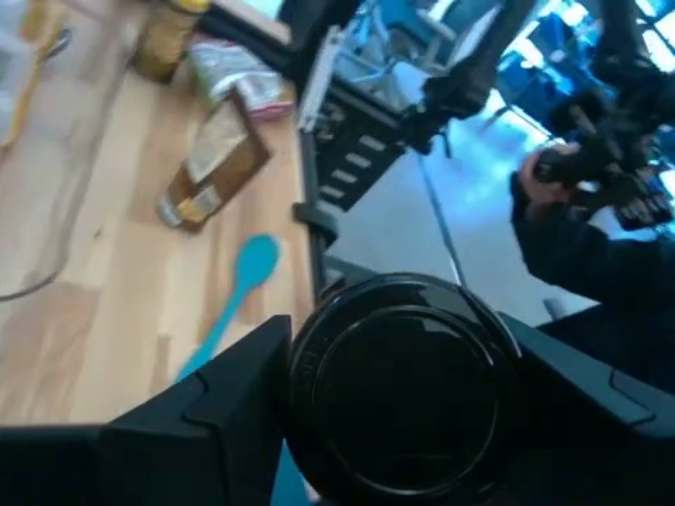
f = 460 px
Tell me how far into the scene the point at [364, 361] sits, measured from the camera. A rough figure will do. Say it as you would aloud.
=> Three inches
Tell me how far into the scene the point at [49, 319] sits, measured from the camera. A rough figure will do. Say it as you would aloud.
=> Twelve inches
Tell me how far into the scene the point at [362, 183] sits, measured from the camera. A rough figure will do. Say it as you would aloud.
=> Thirty-four inches
